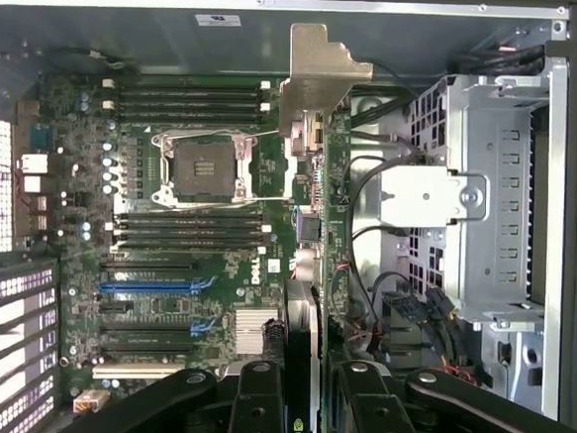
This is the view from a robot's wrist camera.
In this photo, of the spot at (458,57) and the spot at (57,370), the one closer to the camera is the spot at (458,57).
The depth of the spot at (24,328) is 33 cm.
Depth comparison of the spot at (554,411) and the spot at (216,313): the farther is the spot at (216,313).
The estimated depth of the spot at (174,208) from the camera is 38 cm.
